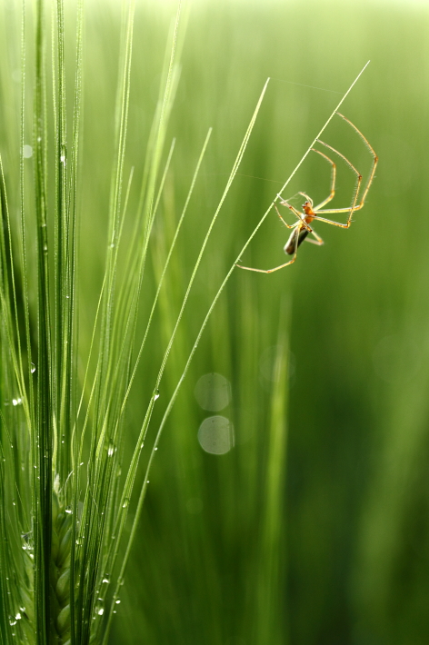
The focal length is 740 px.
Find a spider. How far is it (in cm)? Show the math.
Position in the image: (314, 212)
Opposite edges: (267, 272), (369, 143)
Span in pixels = sqrt((369 - 267)^2 + (272 - 143)^2) = 164 px
Actual span ≈ 2.3 cm
Depth = focal length * actual span / span in pixels = 740 * 2.3 / 164 = 10.4 cm
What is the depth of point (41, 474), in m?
0.065
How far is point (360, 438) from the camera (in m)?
0.126
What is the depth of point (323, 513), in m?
0.120
